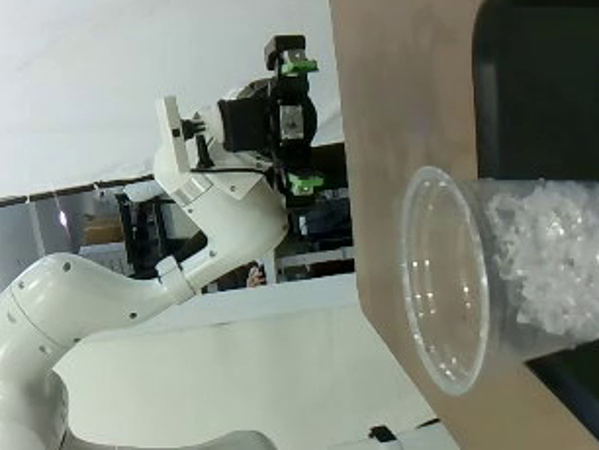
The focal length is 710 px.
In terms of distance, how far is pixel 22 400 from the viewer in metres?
0.754

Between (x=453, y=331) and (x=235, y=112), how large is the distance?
418 mm

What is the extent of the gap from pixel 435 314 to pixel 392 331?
1.891 ft

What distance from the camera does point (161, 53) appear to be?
228.3cm

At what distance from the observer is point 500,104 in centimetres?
51.6

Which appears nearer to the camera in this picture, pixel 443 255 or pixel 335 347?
pixel 443 255

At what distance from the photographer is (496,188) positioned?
273 millimetres

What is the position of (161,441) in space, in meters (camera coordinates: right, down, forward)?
(-0.383, 0.609, 1.871)

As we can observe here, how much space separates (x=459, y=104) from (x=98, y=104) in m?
1.895

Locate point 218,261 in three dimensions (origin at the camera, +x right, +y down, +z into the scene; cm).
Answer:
(-9.3, 4.1, 79.6)

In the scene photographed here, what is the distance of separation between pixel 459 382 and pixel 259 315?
1.603 meters

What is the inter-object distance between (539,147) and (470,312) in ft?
0.751

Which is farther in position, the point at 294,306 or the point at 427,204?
the point at 294,306

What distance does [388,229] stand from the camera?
0.831 metres

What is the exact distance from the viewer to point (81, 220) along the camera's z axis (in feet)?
19.667

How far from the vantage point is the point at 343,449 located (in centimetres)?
90.2

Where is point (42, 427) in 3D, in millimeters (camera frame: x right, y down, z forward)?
(-302, 238, 758)

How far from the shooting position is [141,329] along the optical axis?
181.0 centimetres

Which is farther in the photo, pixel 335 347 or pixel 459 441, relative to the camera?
pixel 335 347

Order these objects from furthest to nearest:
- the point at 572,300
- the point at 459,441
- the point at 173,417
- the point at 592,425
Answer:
the point at 173,417
the point at 459,441
the point at 592,425
the point at 572,300

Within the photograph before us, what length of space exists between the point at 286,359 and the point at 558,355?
4.806 ft

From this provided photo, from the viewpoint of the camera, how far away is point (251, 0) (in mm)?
2304

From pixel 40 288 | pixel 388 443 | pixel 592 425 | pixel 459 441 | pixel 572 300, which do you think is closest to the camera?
pixel 572 300
